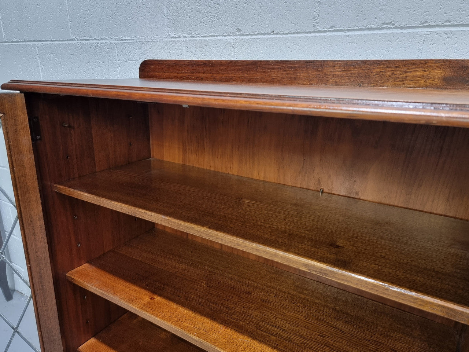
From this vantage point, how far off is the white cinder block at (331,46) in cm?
About 73.0cm.
